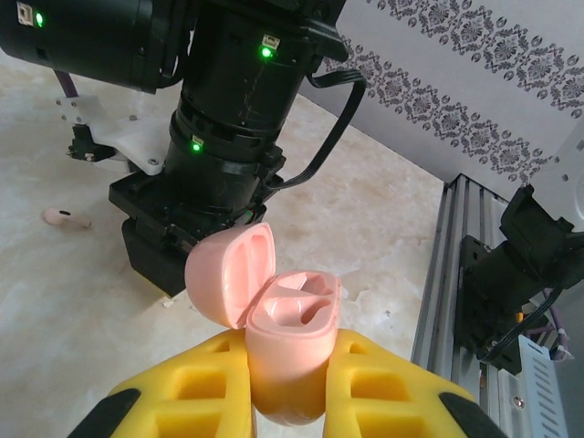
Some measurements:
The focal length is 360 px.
[request] Quick one: depth of the pink charging case at x=287, y=351?
[reply] 7.3 centimeters.
[request] What distance separates the spot at pixel x=288, y=102 from the camera?
[reply] 17.8 centimeters.
[request] I need the actual distance from the spot at pixel x=457, y=299 to the pink charging case at x=287, y=351, not the on-screen one.
[reply] 39.2 centimeters.
